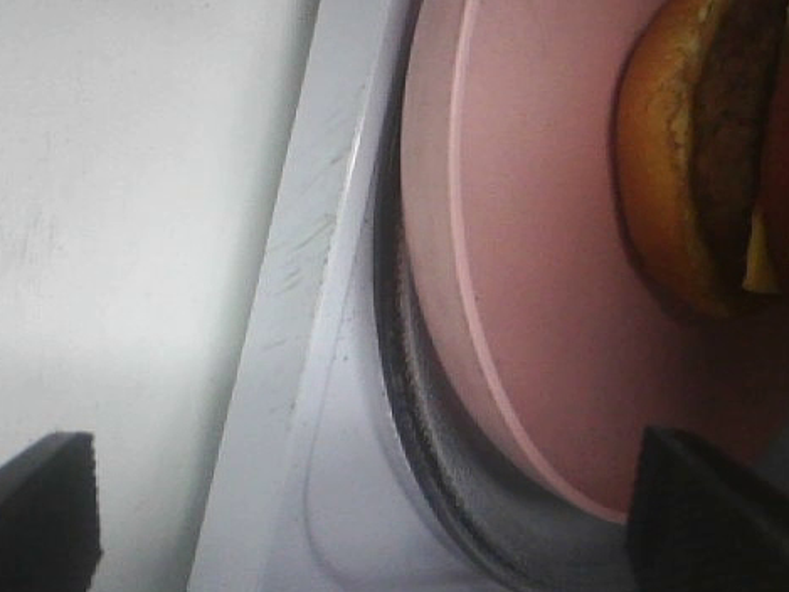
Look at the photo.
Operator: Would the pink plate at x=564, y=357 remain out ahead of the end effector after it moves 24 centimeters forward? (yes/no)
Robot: No
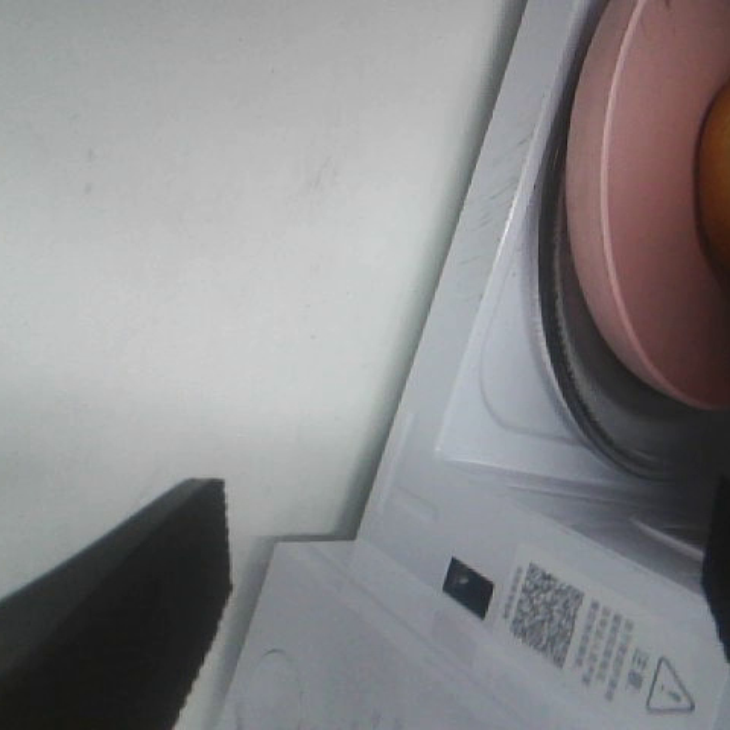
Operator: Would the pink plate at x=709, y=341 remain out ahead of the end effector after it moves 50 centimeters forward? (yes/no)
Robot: No
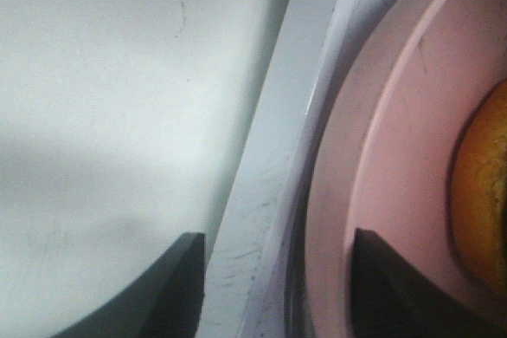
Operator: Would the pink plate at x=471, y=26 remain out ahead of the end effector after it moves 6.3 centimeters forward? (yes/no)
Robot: Yes
